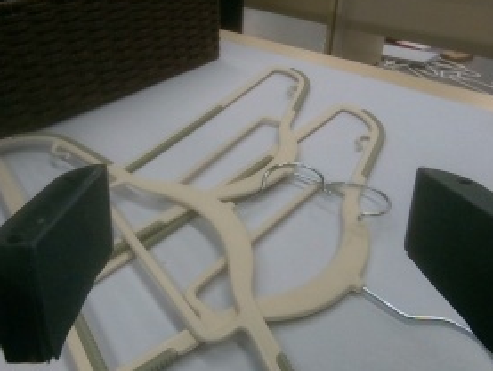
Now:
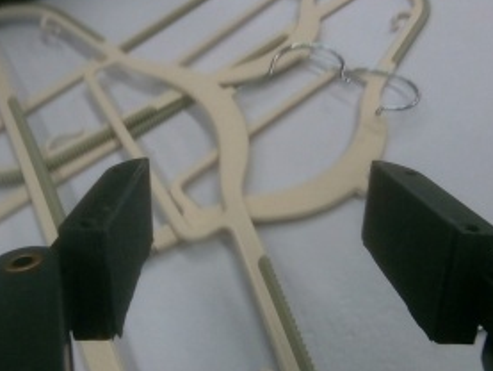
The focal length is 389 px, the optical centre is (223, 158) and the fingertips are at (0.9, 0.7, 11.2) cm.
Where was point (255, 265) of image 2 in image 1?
[274, 362]
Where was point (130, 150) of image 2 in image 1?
[145, 260]
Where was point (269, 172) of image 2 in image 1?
[273, 274]
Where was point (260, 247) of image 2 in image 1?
[276, 344]
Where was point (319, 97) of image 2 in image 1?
[306, 207]
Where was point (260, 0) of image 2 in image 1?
[244, 128]
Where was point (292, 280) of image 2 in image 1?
out of view
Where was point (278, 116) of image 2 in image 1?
[274, 225]
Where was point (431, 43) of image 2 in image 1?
[391, 160]
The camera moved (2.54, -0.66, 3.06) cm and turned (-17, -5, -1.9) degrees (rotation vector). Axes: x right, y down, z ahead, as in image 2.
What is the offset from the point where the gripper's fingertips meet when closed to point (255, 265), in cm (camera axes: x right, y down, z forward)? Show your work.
In image 1: (274, 362)
Lens distortion: small
With the camera's turn undone = (274, 362) rotated by (17, 5, 1.9) degrees = (298, 235)
Parallax in x = 298 - 255 = 43 px
Pixels from centre = 298 - 223 = 75 px
Depth = (focal length * move right - pixels from centre * move ahead) / parallax = (389 * 2.54 - 75 * 3.06) / 43 = (988.06 - 229.5) / 43 = 758.56 / 43 = 17.6 cm
Right of the camera = (x - centre x) * depth / focal length = (255 - 223) * 17.6 / 389 = 1.4 cm
Down from the camera = (y - centre y) * depth / focal length = (265 - 158) * 17.6 / 389 = 4.8 cm
From the fingertips = (right, down, depth) - fingertips = (1.4, 4.8, 17.6) - (0.9, 0.7, 11.2) = (0.5, 4.1, 6.4) cm
Would closing now pinch that exact spot? no
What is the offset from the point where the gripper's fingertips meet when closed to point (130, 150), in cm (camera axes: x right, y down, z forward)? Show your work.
In image 1: (145, 260)
Lens distortion: small
With the camera's turn undone = (145, 260) rotated by (17, 5, 1.9) degrees = (181, 140)
Parallax in x = 181 - 130 = 51 px
Pixels from centre = 181 - 223 = -42 px
Depth = (focal length * move right - pixels from centre * move ahead) / parallax = (389 * 2.54 - (-42) * 3.06) / 51 = (988.06 - (-128.52)) / 51 = 1116.58 / 51 = 21.9 cm
Right of the camera = (x - centre x) * depth / focal length = (130 - 223) * 21.9 / 389 = -5.2 cm
Down from the camera = (y - centre y) * depth / focal length = (150 - 158) * 21.9 / 389 = -0.5 cm
From the fingertips = (right, down, depth) - fingertips = (-5.2, -0.5, 21.9) - (0.9, 0.7, 11.2) = (-6.1, -1.2, 10.7) cm
Would closing now pinch that exact spot? no
